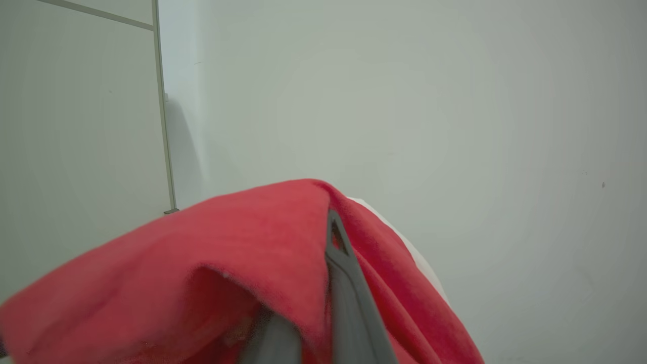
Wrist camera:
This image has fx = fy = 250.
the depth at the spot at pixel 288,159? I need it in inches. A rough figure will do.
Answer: ~28 in
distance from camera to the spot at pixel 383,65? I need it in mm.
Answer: ~508 mm
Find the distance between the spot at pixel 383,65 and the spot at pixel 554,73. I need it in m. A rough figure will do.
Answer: ~0.29 m
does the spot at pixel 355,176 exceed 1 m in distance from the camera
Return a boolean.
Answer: False
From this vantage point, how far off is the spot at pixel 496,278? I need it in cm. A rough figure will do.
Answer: ~49 cm
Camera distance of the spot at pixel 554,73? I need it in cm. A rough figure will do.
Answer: ~37 cm
